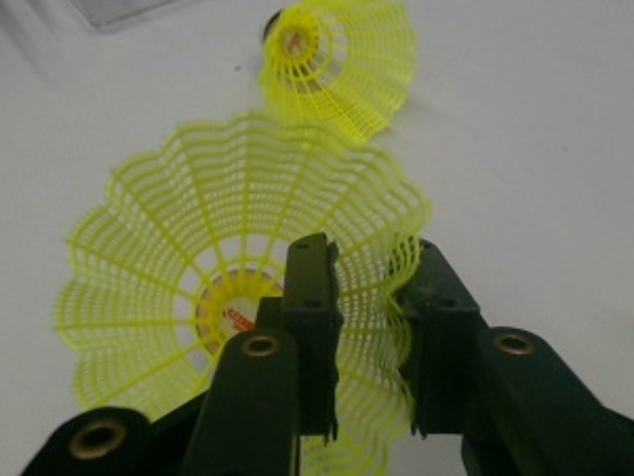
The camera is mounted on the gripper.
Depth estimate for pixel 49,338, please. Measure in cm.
About 14.9 cm.

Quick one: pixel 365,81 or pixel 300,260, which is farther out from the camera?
Pixel 365,81.

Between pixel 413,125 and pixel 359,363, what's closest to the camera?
Pixel 359,363.

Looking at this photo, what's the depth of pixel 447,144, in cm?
About 19.9 cm.

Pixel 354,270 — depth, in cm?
About 12.3 cm.

